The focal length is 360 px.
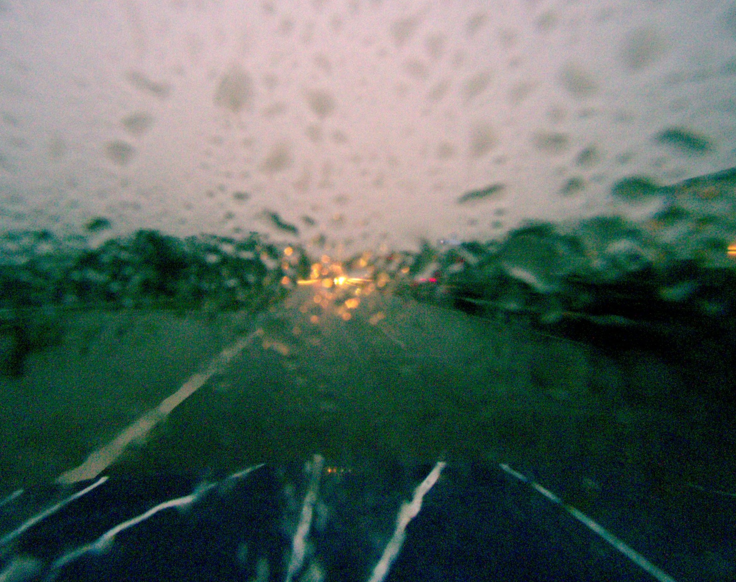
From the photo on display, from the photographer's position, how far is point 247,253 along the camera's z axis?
241 ft

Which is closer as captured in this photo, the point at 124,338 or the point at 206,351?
the point at 206,351

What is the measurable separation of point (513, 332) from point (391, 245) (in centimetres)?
820

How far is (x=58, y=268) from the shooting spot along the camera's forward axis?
6730cm

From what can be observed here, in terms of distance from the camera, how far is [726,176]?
35777 mm

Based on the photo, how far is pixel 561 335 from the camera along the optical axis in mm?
9856

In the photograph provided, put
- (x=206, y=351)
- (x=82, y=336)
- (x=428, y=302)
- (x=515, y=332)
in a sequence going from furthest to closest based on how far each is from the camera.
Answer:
1. (x=428, y=302)
2. (x=82, y=336)
3. (x=515, y=332)
4. (x=206, y=351)

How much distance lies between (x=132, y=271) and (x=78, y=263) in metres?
12.3

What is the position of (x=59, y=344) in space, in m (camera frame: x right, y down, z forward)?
(-10.33, 1.79, 10.82)

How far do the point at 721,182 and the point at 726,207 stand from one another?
236 centimetres

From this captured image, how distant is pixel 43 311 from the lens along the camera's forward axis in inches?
1034

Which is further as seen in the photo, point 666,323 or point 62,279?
point 62,279

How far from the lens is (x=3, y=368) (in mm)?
7268

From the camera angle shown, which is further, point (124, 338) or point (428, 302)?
point (428, 302)

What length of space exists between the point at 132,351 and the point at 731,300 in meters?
12.4

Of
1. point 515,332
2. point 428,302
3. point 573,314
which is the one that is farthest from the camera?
point 428,302

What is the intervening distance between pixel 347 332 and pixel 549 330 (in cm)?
547

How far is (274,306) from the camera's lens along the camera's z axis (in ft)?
71.3

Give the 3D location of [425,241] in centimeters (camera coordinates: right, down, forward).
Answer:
(56, -51, 376)

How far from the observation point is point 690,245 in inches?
1567

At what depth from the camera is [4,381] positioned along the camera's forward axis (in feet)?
20.5

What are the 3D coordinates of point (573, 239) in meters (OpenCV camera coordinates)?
(17.67, -4.56, 34.19)

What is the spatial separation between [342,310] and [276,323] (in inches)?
210
